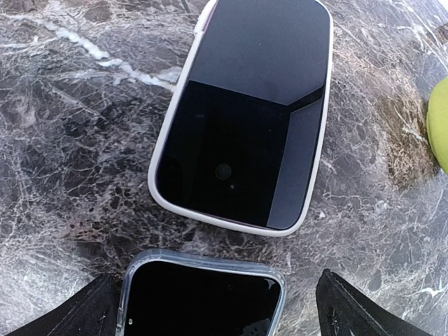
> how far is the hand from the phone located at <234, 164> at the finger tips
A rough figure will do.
I'd put it at 0.05 m.
